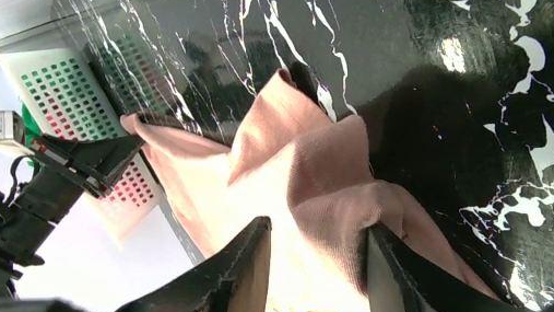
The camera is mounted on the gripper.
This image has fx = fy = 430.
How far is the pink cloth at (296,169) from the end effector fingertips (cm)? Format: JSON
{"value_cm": 2.9}
